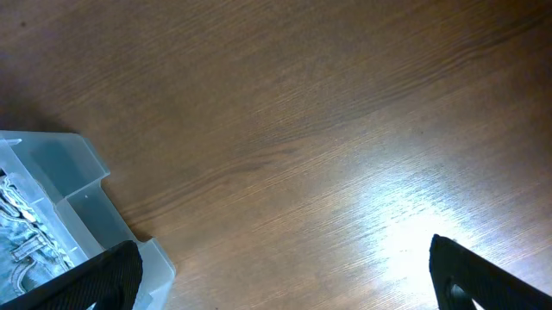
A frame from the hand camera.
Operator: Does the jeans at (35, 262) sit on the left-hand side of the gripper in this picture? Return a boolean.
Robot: True
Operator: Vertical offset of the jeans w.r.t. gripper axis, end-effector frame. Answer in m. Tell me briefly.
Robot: I'd say 0.145m down.
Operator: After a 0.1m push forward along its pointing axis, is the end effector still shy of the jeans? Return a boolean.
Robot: True
